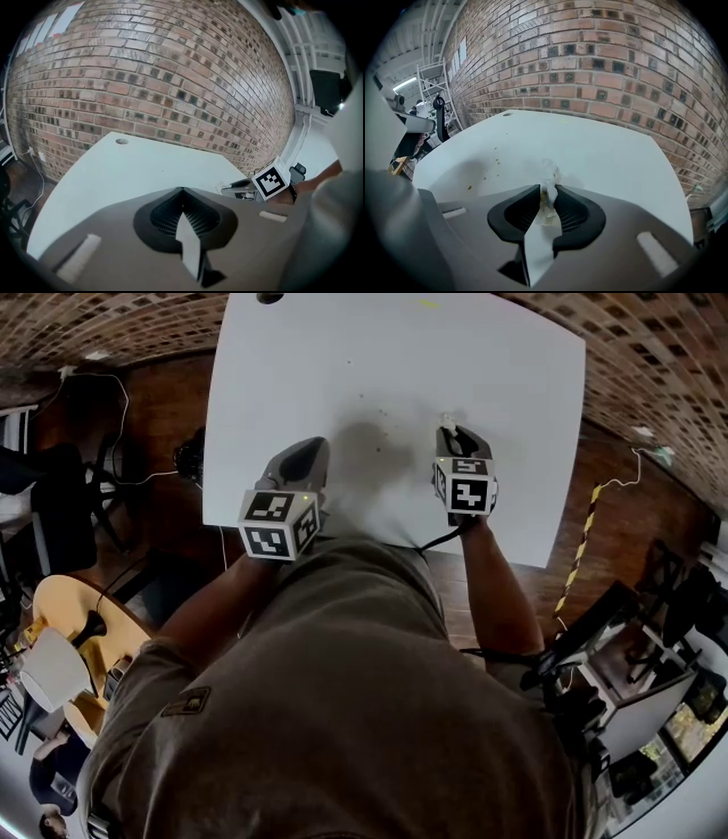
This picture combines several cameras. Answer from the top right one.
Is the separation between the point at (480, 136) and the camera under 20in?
Yes

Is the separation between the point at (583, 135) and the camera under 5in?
No

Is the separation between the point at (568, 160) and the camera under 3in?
No

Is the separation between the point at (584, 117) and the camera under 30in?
Yes

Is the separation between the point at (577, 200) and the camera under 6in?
Yes

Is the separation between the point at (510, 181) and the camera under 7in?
Yes

